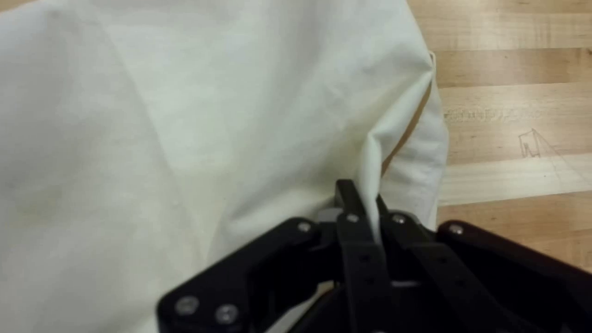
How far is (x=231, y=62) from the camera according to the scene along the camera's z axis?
198 mm

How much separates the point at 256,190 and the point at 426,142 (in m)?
0.096

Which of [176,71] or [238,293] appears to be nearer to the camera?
[238,293]

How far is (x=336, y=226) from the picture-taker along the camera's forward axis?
0.123 meters

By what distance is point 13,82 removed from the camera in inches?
6.77

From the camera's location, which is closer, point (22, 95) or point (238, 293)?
point (238, 293)

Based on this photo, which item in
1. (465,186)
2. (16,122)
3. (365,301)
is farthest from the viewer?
(465,186)

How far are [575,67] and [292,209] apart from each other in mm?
236

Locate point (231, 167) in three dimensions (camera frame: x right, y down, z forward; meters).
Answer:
(-0.037, 0.001, 0.194)

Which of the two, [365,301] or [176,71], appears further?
[176,71]

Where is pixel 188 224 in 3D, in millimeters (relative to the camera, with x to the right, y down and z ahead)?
(-61, 32, 189)

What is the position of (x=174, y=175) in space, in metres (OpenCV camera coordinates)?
(-0.068, 0.005, 0.190)

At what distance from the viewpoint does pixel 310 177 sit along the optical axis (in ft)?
0.596

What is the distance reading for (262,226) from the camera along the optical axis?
0.579 feet

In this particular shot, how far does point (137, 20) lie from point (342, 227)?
0.165 m

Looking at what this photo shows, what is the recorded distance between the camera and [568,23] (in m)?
0.251

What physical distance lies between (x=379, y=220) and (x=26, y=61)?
19.1 centimetres

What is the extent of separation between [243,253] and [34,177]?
141mm

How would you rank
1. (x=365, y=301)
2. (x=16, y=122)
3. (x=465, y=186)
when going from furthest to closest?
(x=465, y=186) > (x=16, y=122) > (x=365, y=301)

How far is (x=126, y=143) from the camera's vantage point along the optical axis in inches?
7.37

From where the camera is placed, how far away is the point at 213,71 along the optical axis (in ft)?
0.646

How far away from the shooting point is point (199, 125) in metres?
0.194

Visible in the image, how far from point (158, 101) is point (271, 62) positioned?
6.8 cm
